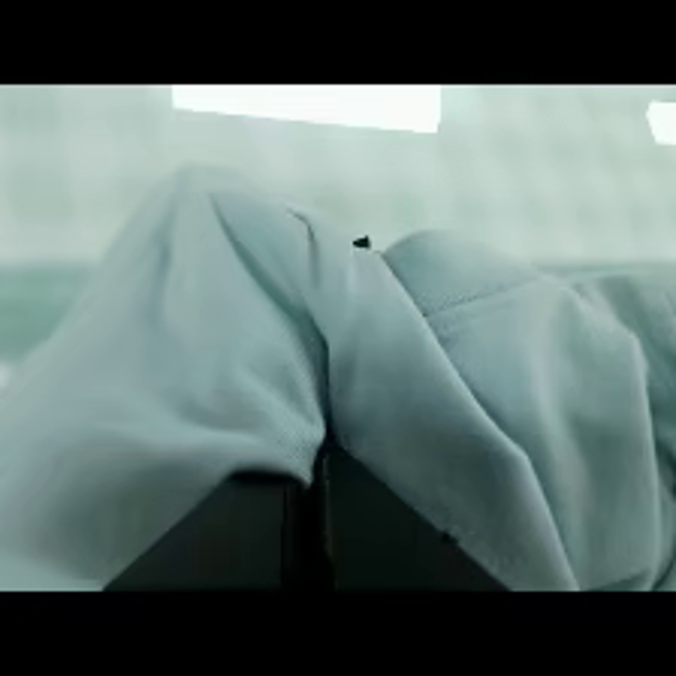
| distance from camera to the surface at [230, 122] | 60.9 cm |
| farther from viewpoint the surface at [544, 167] vs the surface at [25, 297] | the surface at [544, 167] |
| camera range to the surface at [424, 110] | 70.3 cm |
